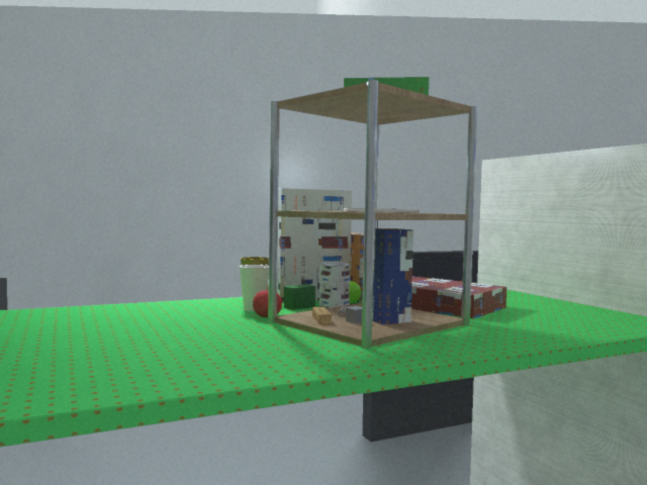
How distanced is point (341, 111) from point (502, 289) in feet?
1.984

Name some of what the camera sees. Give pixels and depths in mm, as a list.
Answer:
- box (310, 235): 1424 mm
- cup (253, 282): 1266 mm
- can (334, 284): 1312 mm

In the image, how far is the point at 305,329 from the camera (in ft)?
3.544

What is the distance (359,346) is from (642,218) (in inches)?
32.25

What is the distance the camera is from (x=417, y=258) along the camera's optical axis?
8.395 feet

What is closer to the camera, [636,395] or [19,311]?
[19,311]

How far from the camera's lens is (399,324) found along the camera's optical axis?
1.100 meters

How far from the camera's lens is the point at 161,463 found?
2273 mm

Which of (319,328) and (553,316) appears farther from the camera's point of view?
(553,316)

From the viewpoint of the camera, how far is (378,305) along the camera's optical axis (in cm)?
110.5

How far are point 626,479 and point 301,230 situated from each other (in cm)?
102.2

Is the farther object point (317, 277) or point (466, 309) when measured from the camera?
point (317, 277)

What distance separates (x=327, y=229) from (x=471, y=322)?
0.449 metres

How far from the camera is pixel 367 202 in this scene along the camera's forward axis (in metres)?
0.937

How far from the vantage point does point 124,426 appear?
0.666 meters

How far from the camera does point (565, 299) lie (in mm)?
1518

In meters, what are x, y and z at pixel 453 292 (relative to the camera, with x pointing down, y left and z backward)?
(0.116, -0.301, -1.266)

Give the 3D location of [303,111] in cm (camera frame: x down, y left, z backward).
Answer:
(-28.0, 4.2, -116.9)
